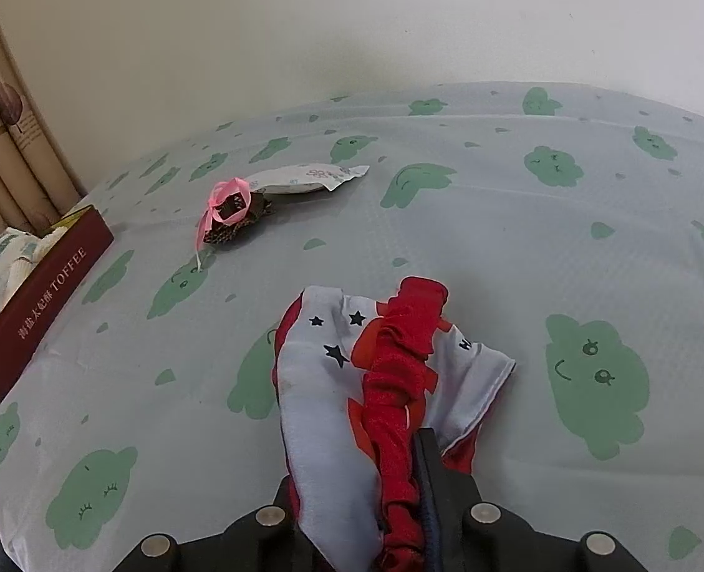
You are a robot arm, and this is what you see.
- Which has the larger distance to the camera, the spot at column 202, row 527 or the spot at column 623, row 288?
- The spot at column 623, row 288.
- At what distance from the camera does the white sachet appear? No need to be exact.
- 254 mm.
